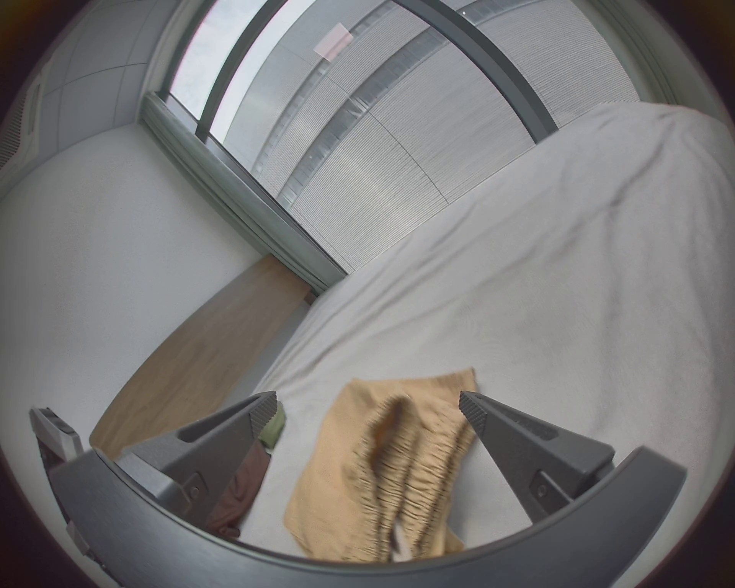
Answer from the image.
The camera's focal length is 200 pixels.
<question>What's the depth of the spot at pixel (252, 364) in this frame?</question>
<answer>About 0.89 m</answer>
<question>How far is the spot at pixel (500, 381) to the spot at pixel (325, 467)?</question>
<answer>About 0.21 m</answer>
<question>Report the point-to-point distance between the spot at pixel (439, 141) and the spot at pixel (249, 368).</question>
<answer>About 1.45 m</answer>
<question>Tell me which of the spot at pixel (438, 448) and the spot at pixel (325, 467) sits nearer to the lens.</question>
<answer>The spot at pixel (438, 448)</answer>
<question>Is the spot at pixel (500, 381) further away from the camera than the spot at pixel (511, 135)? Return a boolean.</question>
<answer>False</answer>
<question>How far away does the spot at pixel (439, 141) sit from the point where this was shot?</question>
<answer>About 0.77 m</answer>
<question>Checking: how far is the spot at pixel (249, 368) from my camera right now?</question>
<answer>About 0.87 m</answer>
